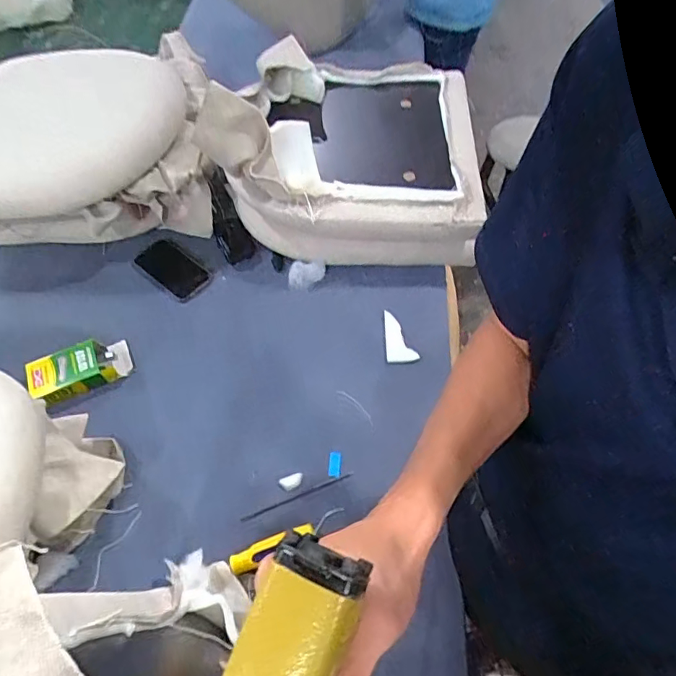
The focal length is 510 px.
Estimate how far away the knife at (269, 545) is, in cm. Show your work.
Opposite edges: (230, 569), (313, 526)
Physical span across the line of sight ≈ 12.2 cm
Span in pixels = √((313 - 230)² + (569 - 526)²) = 93 px
Distance from the camera = focal length · physical span / span in pixels = 510 · 12.2 / 93 = 66.9 cm
